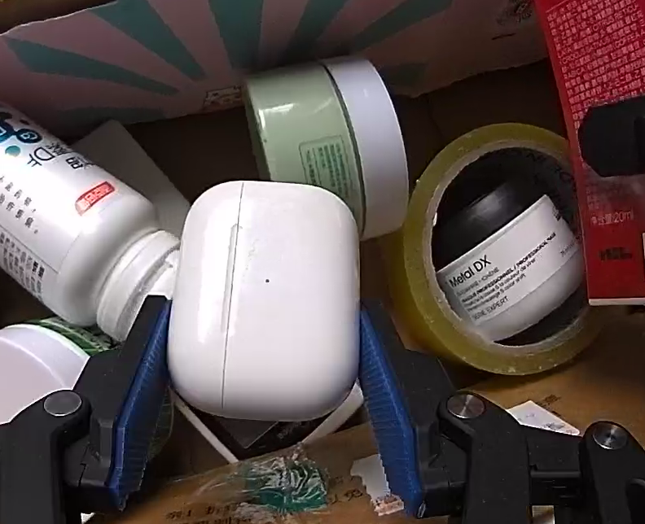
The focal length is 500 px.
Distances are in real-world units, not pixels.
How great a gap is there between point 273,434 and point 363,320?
0.306ft

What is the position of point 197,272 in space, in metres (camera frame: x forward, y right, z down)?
(0.109, -0.028, 0.003)

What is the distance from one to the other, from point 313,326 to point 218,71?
11.6 centimetres

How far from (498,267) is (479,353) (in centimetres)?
3.2

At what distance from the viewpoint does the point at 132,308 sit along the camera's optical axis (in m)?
0.14

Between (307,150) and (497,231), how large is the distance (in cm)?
7.3

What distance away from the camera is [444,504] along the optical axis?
73 mm

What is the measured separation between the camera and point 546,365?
6.87 inches

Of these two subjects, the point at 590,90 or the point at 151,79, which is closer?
the point at 590,90

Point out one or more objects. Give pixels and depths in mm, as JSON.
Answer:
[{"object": "white earbud case", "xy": [264, 297], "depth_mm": 108}, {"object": "white-lidded tub", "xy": [6, 378], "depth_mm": 125}, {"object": "green-and-white jar", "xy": [331, 142], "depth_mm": 151}, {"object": "black-lidded jar", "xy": [506, 248], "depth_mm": 167}, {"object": "white bottle", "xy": [30, 207], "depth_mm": 133}, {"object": "red carton", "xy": [616, 37], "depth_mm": 113}]

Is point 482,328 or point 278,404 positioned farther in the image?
point 482,328

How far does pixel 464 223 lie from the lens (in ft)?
0.58

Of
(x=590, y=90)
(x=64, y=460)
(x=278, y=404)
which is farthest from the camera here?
(x=590, y=90)

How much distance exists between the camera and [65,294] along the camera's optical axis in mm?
137

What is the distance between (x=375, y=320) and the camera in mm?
111

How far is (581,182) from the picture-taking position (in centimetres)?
13.3

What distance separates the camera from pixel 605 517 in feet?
0.20

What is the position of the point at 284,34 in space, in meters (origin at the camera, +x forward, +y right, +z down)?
(0.162, -0.012, -0.079)
